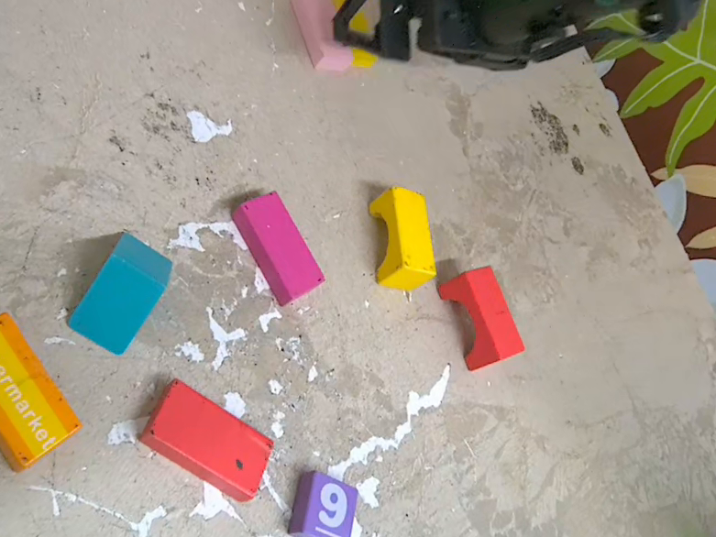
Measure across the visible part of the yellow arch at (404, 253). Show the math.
True size ≈ 6.5 cm
Edges: (398, 187), (408, 291)
Size in the image = √((408 - 398)² + (291 - 187)²) = 104 px
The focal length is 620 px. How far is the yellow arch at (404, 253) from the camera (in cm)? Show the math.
Distance from the camera = focal length × true size / size in the image = 620 × 6.5 / 104 = 38.8 cm
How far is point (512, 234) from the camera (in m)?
0.517
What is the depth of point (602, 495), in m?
0.459
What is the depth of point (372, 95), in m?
0.485
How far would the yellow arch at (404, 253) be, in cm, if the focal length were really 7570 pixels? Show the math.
Distance from the camera = focal length × true size / size in the image = 7570 × 6.5 / 104 = 473.1 cm
